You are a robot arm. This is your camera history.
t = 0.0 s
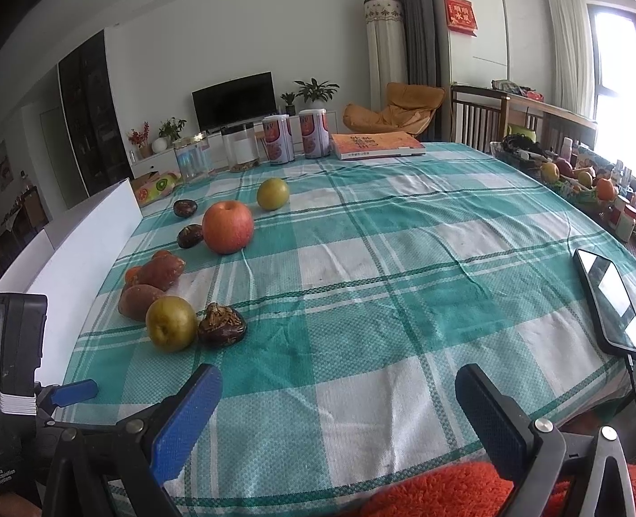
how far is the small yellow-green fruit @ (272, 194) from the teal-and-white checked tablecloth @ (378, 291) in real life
Looks like 23.1 cm.
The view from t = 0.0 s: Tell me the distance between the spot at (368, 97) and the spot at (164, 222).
My estimate is 287.2 cm.
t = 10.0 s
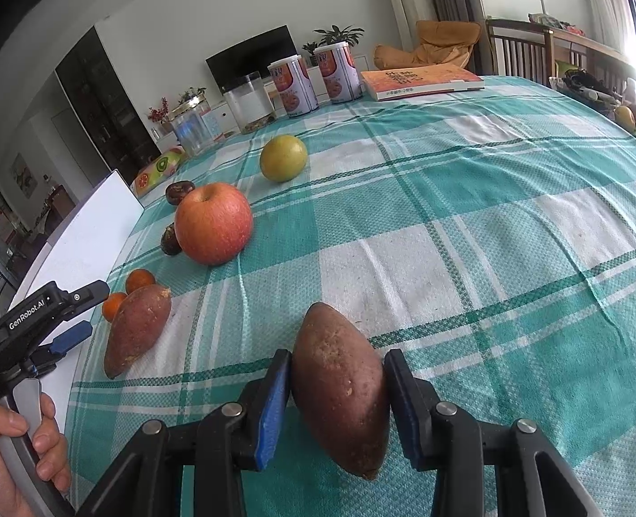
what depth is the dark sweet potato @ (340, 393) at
I'd estimate 8.6 cm.
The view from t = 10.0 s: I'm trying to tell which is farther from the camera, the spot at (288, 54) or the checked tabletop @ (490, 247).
Probably the spot at (288, 54).
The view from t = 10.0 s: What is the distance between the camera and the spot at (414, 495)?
Maybe 7.6 cm.
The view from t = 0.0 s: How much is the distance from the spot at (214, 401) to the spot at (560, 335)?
It's about 26.4 cm.
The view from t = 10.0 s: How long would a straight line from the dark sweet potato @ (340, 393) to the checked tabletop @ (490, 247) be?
Around 13.0 cm, point to point.
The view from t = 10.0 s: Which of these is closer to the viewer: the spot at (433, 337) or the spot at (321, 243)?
The spot at (433, 337) is closest.
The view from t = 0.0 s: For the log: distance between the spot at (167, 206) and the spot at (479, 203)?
Just about 60.8 cm.
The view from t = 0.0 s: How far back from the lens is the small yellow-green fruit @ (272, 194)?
Depth: 39.8 cm.
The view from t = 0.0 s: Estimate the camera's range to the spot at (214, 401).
9.7 cm or so.
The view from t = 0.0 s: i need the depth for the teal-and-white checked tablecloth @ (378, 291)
Its depth is about 24.6 cm.
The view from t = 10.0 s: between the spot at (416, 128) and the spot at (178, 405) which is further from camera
The spot at (416, 128), I'd say.
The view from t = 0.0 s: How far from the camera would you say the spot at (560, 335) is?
Maybe 16.5 cm.
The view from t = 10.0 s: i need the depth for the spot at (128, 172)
267.8 cm from the camera.
